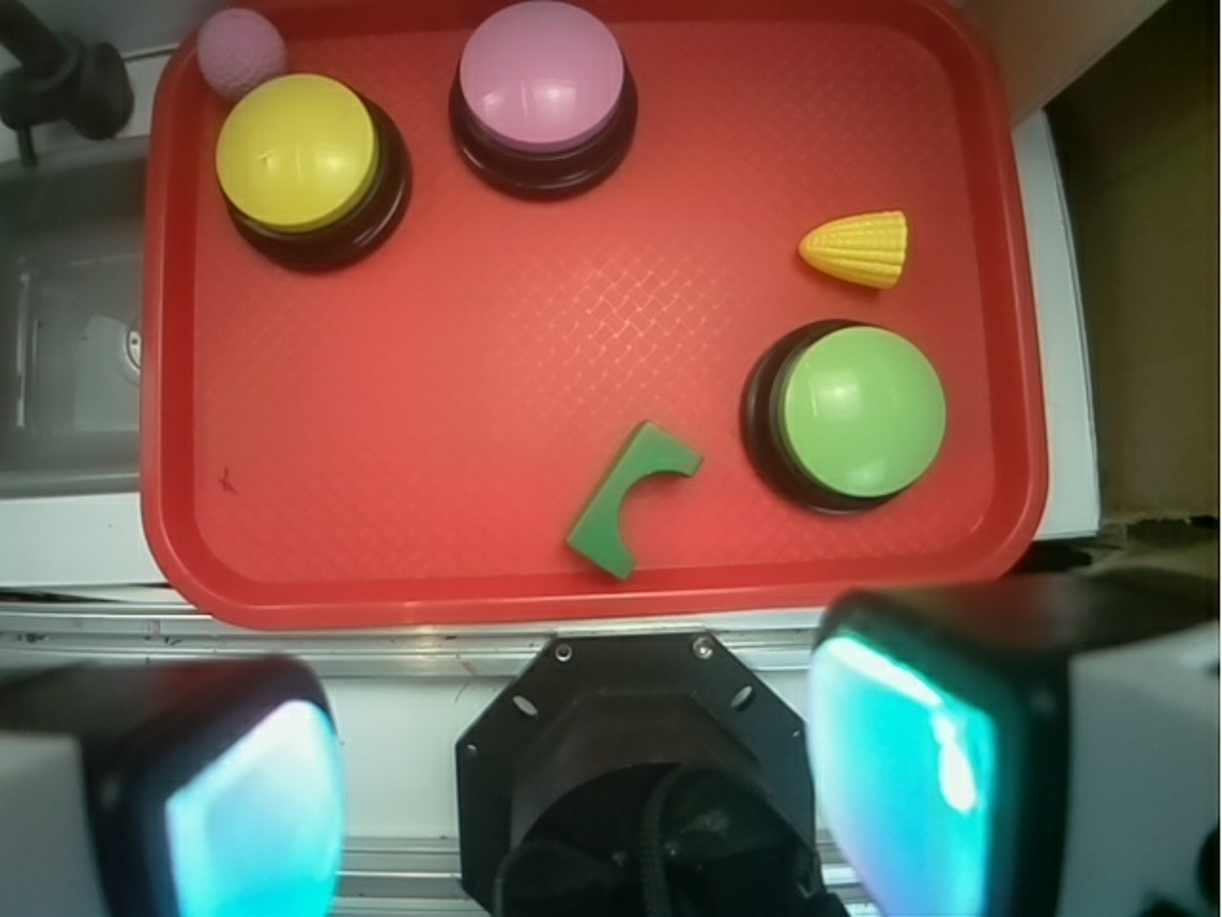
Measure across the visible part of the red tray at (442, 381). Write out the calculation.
Actual span ~ 42.6 cm
Edge pixels: (144, 314), (1032, 314)
Span in the image = 1032 - 144 = 888 px
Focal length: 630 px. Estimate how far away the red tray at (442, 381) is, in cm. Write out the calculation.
Depth = focal length * actual span / span in the image = 630 * 42.6 / 888 = 30.2 cm
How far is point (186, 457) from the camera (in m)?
0.293
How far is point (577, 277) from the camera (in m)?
0.305
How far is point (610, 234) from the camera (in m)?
0.306
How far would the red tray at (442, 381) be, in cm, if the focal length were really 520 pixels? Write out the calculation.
Depth = focal length * actual span / span in the image = 520 * 42.6 / 888 = 24.9 cm
